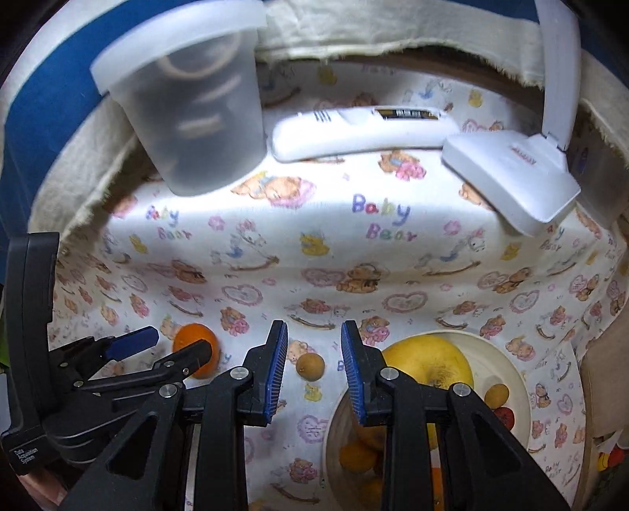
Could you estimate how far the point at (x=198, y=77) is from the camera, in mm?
About 76 mm.
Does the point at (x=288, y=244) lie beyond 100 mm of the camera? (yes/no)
Yes.
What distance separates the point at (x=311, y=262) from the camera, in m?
About 0.147 m.
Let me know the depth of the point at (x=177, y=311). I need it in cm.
About 22.6 cm.
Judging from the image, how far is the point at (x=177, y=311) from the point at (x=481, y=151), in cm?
About 29.8 cm.
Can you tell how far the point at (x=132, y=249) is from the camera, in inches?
About 5.9 in.
